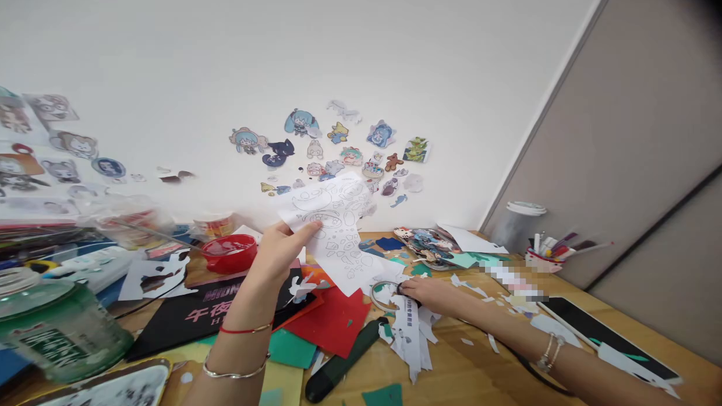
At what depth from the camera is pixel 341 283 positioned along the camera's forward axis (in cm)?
25.3

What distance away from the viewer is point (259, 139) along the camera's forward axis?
0.49 meters

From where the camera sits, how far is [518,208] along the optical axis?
1.952 ft

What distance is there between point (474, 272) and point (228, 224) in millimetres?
729

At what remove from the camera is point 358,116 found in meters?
0.50

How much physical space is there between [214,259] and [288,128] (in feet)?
1.48

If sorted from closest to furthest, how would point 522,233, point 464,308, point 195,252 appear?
point 464,308 → point 195,252 → point 522,233

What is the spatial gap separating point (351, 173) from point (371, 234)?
44.8 centimetres

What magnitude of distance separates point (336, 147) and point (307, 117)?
0.12 m

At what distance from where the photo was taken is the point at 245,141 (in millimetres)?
486

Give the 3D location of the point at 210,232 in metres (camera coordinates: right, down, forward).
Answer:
(-0.420, 0.111, 0.508)

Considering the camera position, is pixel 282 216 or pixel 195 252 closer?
pixel 282 216

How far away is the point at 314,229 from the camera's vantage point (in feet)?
0.84

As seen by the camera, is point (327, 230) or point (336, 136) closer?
point (327, 230)

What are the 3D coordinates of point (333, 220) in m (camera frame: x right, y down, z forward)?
(-0.042, 0.035, 0.281)

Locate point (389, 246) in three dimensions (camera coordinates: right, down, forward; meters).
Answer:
(0.094, 0.197, 0.621)

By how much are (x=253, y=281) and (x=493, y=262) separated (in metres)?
0.62

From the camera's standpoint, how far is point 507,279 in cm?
48.6

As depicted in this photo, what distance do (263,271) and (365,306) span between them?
0.28 meters

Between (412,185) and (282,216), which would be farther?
(412,185)

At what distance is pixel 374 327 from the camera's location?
1.049 feet

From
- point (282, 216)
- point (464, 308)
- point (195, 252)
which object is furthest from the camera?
point (195, 252)

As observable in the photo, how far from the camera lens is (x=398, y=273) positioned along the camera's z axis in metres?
0.48
